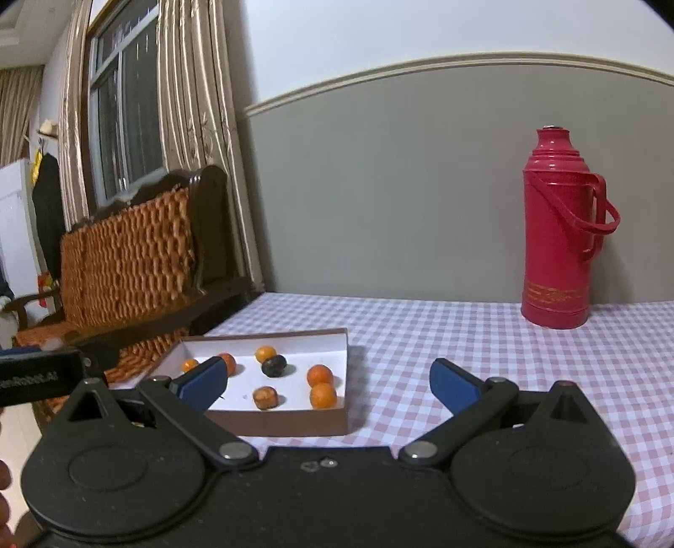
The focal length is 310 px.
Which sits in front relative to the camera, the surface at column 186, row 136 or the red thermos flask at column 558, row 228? The red thermos flask at column 558, row 228
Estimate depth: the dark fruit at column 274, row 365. 0.479 m
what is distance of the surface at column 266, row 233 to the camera 0.913 m
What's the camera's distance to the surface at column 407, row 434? 0.334 m
